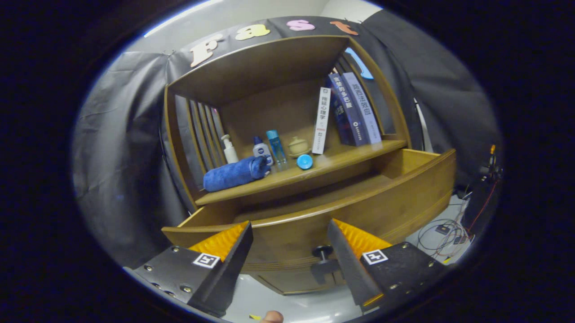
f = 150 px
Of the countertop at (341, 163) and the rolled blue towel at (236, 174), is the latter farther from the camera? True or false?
True
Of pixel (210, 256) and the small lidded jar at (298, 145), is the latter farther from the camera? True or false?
True
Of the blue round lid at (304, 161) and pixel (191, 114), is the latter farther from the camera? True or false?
True
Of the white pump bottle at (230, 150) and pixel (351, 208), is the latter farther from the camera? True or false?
False
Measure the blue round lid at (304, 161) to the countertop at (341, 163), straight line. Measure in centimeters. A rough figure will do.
Approximately 7 centimeters.
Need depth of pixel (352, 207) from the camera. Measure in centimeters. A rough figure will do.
Pixel (352, 207) sits about 14 centimeters away.
